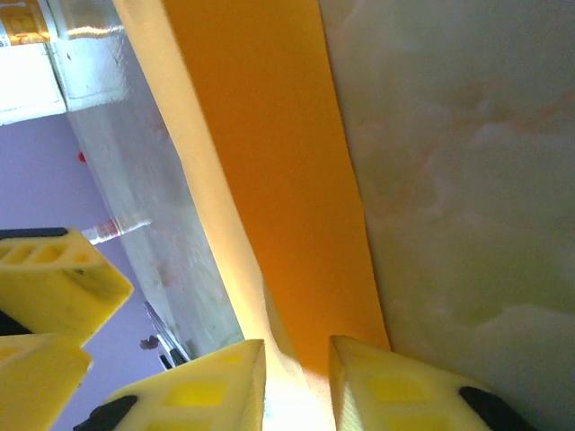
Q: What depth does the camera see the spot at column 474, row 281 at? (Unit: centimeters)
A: Roughly 5.9cm.
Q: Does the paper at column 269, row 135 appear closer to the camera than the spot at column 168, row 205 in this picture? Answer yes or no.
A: Yes
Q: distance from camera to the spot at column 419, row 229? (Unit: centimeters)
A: About 6.5cm from the camera.
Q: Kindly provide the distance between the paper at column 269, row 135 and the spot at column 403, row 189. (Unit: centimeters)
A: Somewhere around 2.9cm.
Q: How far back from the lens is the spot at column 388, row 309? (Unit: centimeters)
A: 8.1cm from the camera.
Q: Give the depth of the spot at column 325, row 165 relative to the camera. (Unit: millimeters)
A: Close to 73mm.
